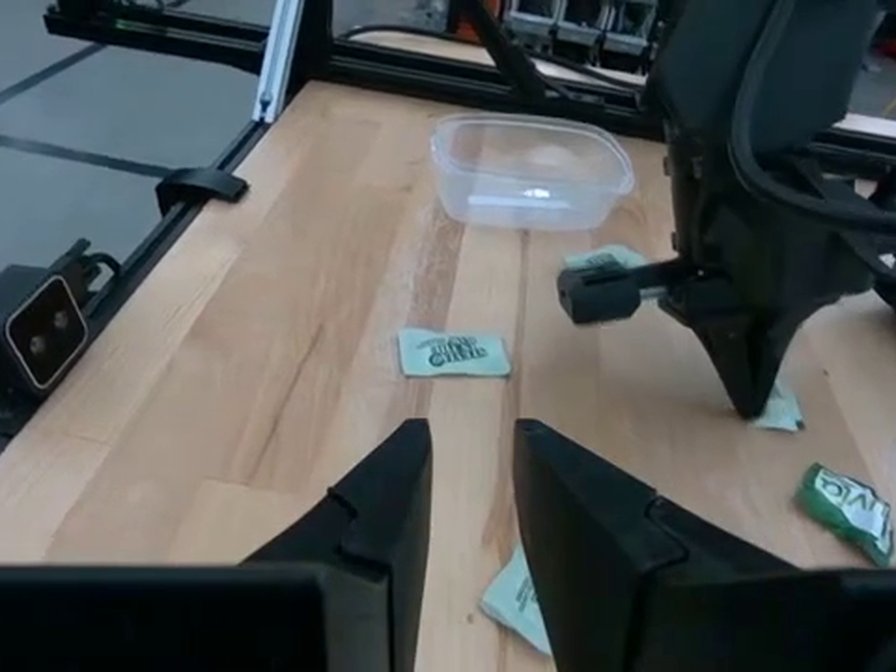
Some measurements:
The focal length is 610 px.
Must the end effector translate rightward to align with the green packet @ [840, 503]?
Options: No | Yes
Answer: Yes
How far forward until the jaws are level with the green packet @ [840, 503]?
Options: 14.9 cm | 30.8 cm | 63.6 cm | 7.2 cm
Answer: 14.9 cm
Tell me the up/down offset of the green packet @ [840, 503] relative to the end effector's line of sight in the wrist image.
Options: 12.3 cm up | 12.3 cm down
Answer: 12.3 cm down
